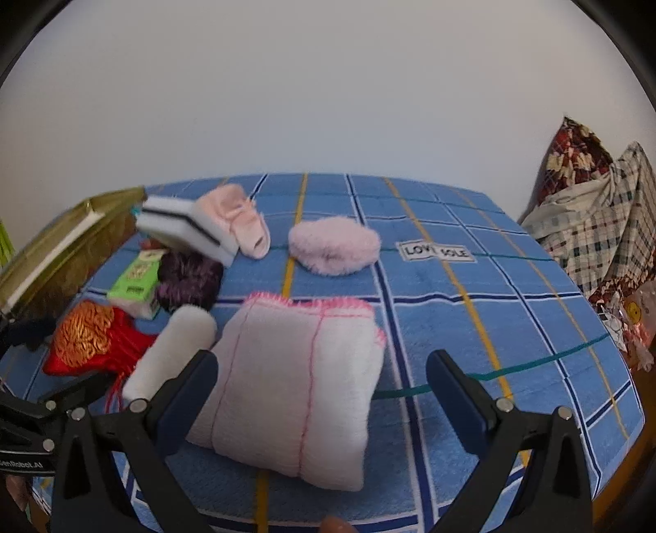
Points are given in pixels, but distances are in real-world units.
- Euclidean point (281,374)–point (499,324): 19.9 cm
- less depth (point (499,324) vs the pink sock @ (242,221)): point (499,324)
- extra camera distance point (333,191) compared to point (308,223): 15.3 cm
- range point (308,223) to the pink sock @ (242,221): 8.2 cm
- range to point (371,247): 22.4 cm
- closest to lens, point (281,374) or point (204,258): point (281,374)
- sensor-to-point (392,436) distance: 11.9 cm
